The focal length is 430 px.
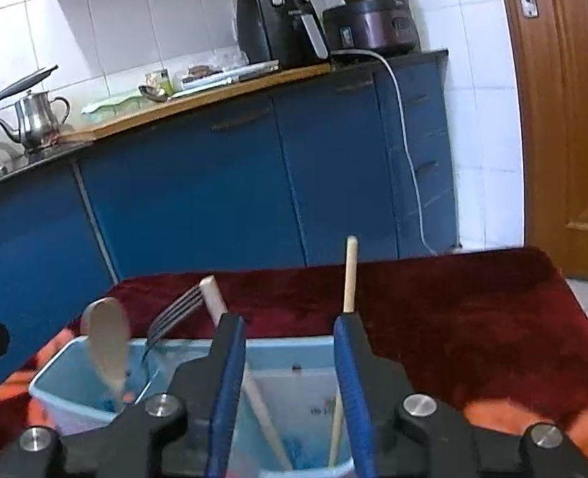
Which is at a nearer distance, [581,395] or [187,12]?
[581,395]

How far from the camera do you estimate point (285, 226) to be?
1048mm

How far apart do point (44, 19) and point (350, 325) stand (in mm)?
1317

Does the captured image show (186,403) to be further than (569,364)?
No

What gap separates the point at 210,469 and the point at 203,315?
1.308 feet

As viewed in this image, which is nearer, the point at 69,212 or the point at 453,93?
the point at 69,212

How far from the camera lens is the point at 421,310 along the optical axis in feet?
1.273

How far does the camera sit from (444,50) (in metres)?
1.324

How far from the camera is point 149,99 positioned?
42.30 inches

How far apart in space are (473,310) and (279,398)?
0.222 metres

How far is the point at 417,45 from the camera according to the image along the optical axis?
4.496 feet

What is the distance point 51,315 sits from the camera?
71.3 centimetres

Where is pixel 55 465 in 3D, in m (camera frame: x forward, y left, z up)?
(0.064, 0.045, -0.044)

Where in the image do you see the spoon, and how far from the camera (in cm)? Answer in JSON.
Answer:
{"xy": [106, 347], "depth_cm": 22.6}

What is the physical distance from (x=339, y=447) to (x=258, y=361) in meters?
0.066

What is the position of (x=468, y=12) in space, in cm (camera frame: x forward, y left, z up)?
(121.0, -59.5, 75.4)

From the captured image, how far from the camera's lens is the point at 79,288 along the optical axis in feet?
2.443

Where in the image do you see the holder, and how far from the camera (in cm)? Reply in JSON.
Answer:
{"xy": [285, 437], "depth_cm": 24.5}

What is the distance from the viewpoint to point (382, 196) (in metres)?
1.274
